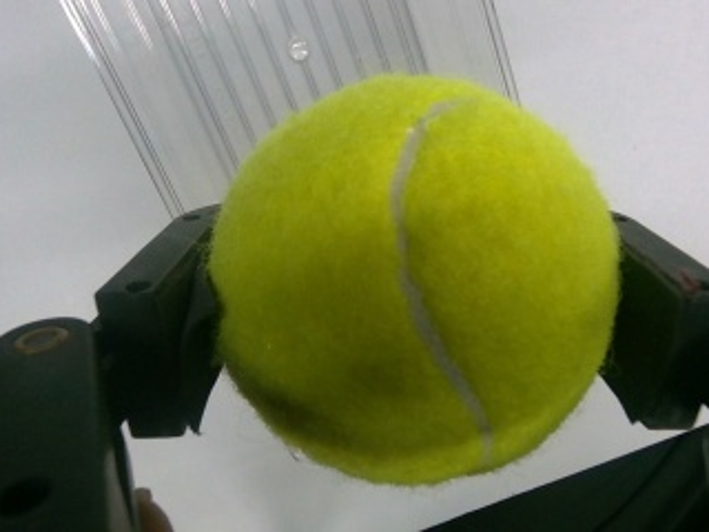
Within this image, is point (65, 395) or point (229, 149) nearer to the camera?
point (65, 395)

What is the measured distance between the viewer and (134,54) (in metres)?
0.18

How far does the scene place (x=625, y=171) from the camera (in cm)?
21.2

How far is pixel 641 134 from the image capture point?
0.21m

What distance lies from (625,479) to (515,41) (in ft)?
0.87

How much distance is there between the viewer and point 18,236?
7.85 inches

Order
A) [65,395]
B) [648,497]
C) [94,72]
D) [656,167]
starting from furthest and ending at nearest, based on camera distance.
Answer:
[648,497] → [656,167] → [94,72] → [65,395]

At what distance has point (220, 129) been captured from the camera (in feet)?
0.64

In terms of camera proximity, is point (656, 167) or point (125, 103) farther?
point (656, 167)

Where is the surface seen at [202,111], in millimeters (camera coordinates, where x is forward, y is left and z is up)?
(191, 59, 60)

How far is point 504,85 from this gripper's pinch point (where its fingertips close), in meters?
0.13

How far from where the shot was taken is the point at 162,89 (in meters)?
0.19

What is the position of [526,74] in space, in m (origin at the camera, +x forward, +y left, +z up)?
(0.197, -0.072, 0.080)

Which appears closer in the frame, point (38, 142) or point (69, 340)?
point (69, 340)

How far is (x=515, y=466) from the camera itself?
0.824 feet

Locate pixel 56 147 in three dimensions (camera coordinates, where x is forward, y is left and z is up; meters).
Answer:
(0.192, 0.115, 0.046)

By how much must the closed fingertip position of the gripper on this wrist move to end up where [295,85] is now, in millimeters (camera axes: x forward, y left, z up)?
(84, 33, 67)

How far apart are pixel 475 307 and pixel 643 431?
0.25 metres

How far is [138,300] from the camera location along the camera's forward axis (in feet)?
0.24

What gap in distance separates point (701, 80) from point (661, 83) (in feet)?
0.06

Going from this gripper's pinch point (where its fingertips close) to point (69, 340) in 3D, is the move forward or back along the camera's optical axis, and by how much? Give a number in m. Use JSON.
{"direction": "back", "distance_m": 0.033}

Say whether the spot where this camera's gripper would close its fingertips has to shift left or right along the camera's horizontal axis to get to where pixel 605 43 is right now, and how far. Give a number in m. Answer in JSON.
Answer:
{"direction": "right", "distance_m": 0.096}

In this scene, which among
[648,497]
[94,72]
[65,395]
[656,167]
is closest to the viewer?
[65,395]

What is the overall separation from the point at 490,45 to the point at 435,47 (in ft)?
0.08

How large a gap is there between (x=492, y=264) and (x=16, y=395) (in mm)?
64

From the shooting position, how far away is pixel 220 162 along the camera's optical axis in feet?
0.65
